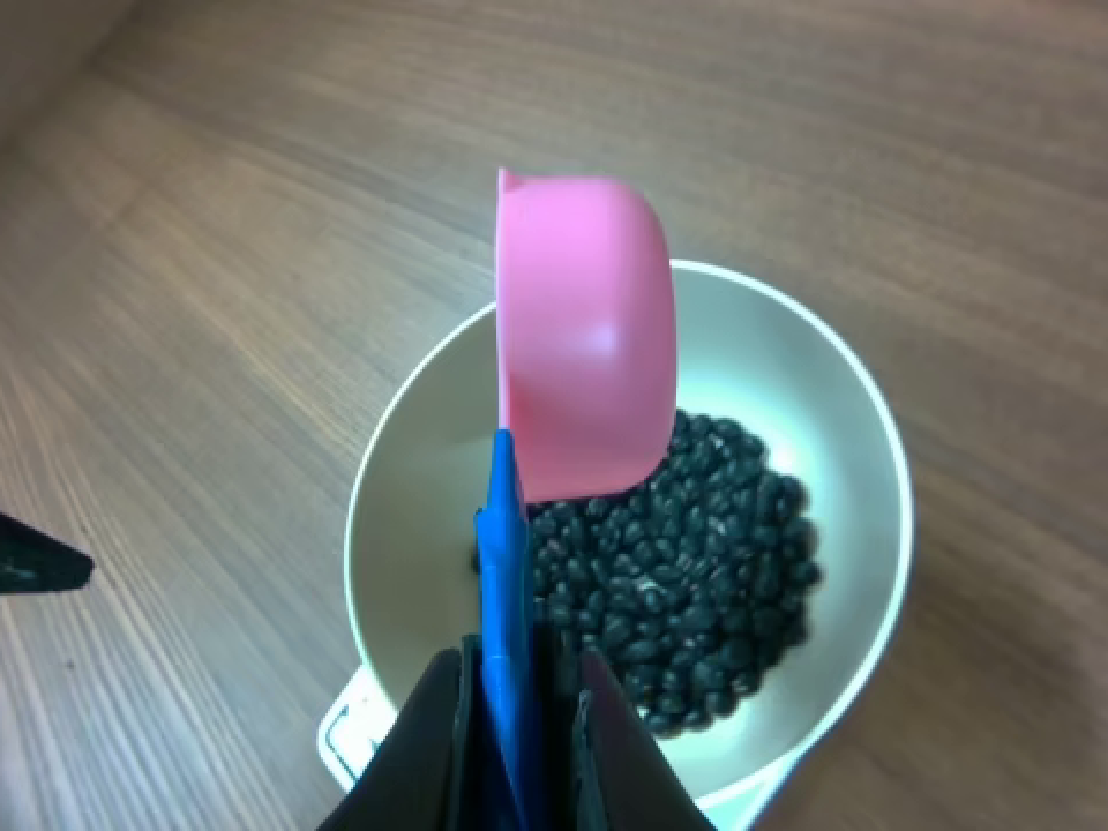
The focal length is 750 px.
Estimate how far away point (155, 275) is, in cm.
52.5
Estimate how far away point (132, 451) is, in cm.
46.0
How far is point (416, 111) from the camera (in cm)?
48.8
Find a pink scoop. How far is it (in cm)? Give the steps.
Pixel: (587, 315)
Edges: (499, 335), (675, 335)
Size in pixels = 675 − 499 = 176 px
Real size ≈ 3.2 cm
Distance from the camera = focal length × real size / size in pixels = 750 × 3.2 / 176 = 13.6 cm
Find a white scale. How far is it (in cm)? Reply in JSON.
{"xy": [356, 725], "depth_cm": 30.8}
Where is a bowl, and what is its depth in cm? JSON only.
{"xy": [772, 372], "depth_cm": 24.3}
